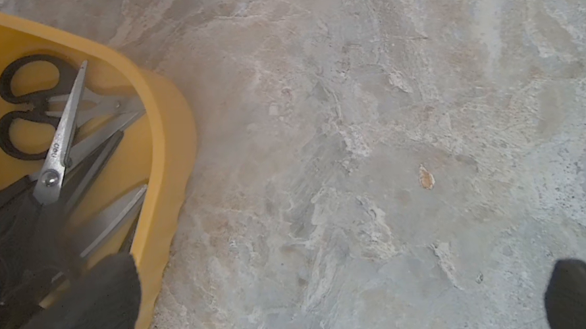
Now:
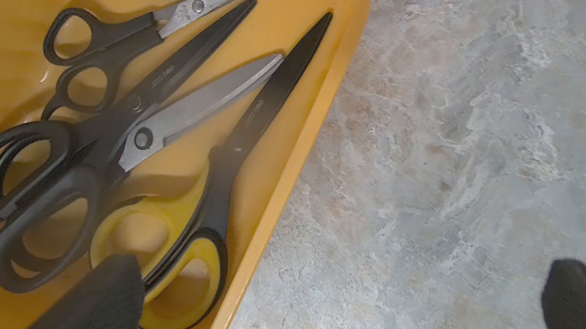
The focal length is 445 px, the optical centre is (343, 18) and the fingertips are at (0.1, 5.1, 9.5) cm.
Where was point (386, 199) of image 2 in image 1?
[254, 305]
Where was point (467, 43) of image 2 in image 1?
[300, 148]
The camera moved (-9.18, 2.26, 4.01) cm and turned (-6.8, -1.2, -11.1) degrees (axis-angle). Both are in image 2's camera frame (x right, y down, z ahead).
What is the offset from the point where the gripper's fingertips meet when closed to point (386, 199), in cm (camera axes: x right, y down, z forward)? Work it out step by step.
Match in image 1: (254, 305)
Lens distortion: small
With the camera's turn undone = (254, 305) rotated by (6.8, 1.2, 11.1) degrees = (224, 215)
Parallax in x = 224 - 386 = -162 px
Pixels from centre = 224 - 343 = -119 px
Depth = (focal length * move right - pixels from centre * move ahead) / parallax = (445 * (-9.18) - (-119) * 4.01) / (-162) = (-4085.1 - (-477.19)) / (-162) = -3607.91 / (-162) = 22.3 cm
Right of the camera: about 2.2 cm
Down from the camera: about 8.5 cm
Offset = (right, down, depth) - fingertips = (2.2, 8.5, 22.3) - (0.1, 5.1, 9.5) = (2.1, 3.4, 12.8) cm
Between the fingers? no
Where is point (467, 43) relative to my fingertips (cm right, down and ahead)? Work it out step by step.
Match in image 1: (300, 148)
Lens distortion: small
With the camera's turn undone = (300, 148) rotated by (6.8, 1.2, 11.1) degrees = (292, 83)
Parallax in x = 292 - 467 = -175 px
Pixels from centre = 292 - 343 = -51 px
Depth = (focal length * move right - pixels from centre * move ahead) / parallax = (445 * (-9.18) - (-51) * 4.01) / (-175) = (-4085.1 - (-204.51)) / (-175) = -3880.59 / (-175) = 22.2 cm
Right of the camera = (x - centre x) * depth / focal length = (467 - 343) * 22.2 / 445 = 6.2 cm
Down from the camera = (y - centre y) * depth / focal length = (43 - 18) * 22.2 / 445 = 1.2 cm
Offset = (right, down, depth) - fingertips = (6.2, 1.2, 22.2) - (0.1, 5.1, 9.5) = (6.1, -3.9, 12.7) cm
Between the fingers? no
